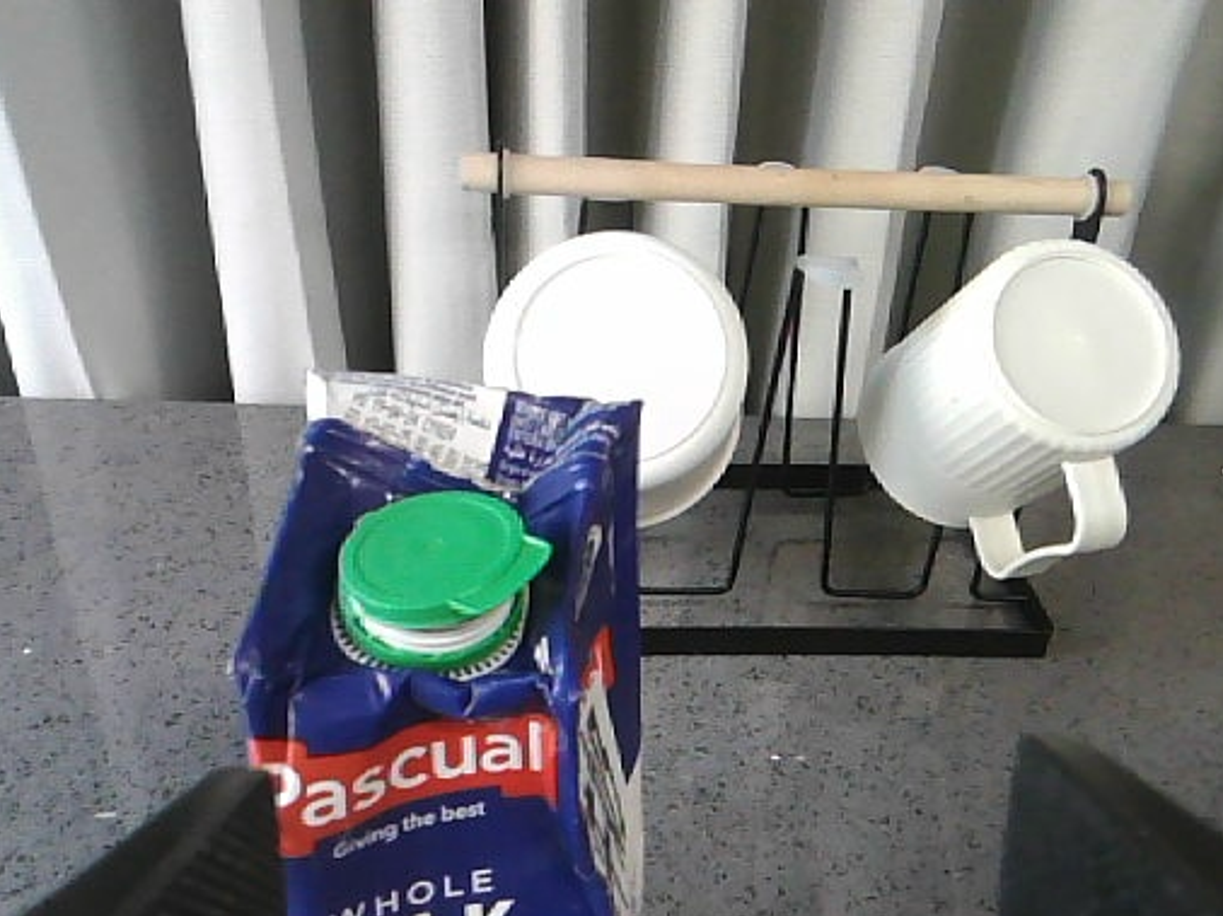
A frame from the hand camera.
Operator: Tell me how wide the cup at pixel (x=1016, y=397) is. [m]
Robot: 0.114 m
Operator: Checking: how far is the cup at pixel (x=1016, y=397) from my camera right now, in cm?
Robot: 37.8 cm
